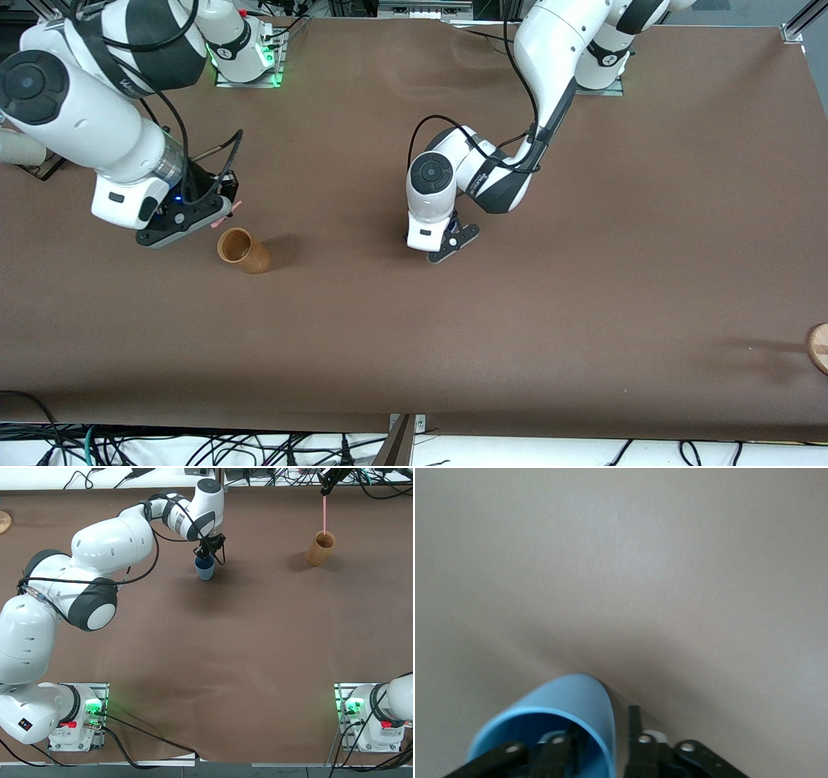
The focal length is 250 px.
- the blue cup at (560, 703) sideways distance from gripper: Left 2.5 cm
